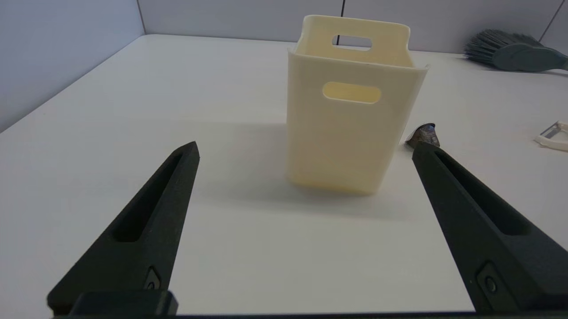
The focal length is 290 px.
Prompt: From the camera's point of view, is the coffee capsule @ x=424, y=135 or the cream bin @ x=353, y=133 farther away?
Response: coffee capsule

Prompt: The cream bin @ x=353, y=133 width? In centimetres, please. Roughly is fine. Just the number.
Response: 9

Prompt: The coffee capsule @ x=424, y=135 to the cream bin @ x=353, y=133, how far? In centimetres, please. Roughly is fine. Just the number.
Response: 13

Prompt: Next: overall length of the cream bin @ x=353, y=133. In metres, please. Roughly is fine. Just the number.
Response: 0.16

